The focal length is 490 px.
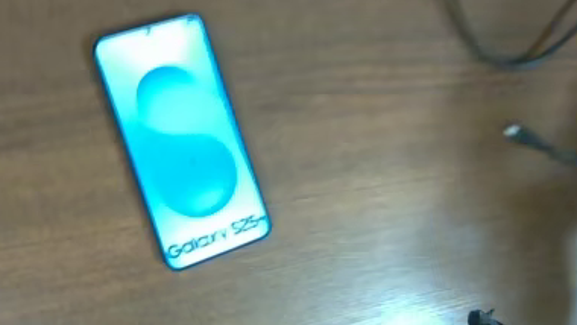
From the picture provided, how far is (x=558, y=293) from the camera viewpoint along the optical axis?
43.0 cm

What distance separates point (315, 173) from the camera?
35.9 cm

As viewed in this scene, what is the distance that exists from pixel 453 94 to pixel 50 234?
0.315 m

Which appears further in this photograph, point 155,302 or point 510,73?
point 510,73

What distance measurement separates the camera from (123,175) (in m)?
0.311

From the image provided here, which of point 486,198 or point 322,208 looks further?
point 486,198

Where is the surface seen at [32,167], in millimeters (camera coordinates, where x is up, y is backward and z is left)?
(-3, -292, 160)

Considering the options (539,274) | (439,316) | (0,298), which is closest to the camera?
(0,298)

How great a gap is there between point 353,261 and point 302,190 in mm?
65

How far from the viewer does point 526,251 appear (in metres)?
0.421

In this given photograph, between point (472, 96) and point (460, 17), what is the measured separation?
6.5cm

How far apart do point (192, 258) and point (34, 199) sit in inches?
4.16

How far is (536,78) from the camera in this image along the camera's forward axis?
1.440 feet

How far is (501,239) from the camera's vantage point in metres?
0.413

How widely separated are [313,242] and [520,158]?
19.5 centimetres

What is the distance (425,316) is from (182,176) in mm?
214

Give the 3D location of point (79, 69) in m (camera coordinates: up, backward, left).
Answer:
(0.060, -0.306, 0.135)

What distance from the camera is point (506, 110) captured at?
0.425 m

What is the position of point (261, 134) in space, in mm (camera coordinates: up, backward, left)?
(19, -347, 20)

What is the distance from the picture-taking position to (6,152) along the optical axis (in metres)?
0.287

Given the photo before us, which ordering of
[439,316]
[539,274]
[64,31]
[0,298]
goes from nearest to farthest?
[0,298] < [64,31] < [439,316] < [539,274]

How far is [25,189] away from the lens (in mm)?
289

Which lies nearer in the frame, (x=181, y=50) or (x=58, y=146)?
(x=58, y=146)
